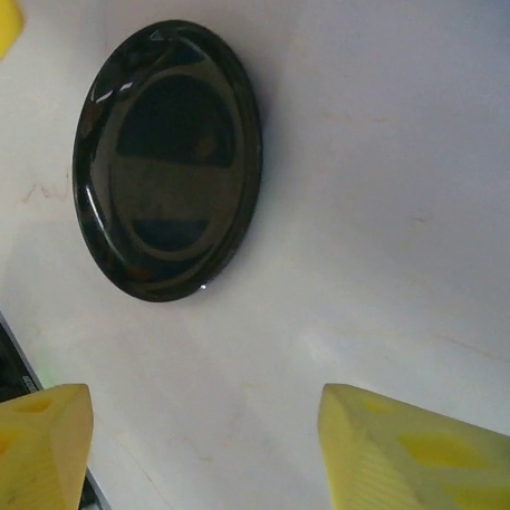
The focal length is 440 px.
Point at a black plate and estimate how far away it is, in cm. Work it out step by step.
Location: (169, 147)
Endpoints: (167, 21), (167, 300)
Apparent size = 300 - 21 = 279 px
Real size ≈ 14.4 cm
Distance from the camera = focal length * real size / apparent size = 440 * 14.4 / 279 = 22.7 cm
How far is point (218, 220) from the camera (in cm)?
21.8
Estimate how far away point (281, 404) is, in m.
0.210
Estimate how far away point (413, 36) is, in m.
0.163
